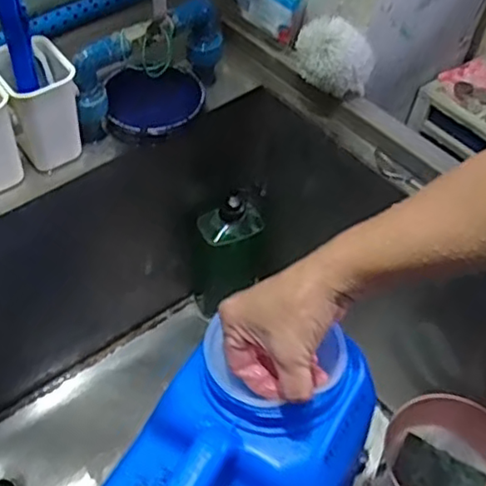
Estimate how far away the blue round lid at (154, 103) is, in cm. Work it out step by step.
Edges: (107, 102), (204, 102)
True size ≈ 11.4 cm
Apparent size = 204 − 107 = 97 px
Focal length ≈ 620 px
Distance from the camera = focal length × true size ÷ apparent size = 620 × 11.4 ÷ 97 = 72.9 cm
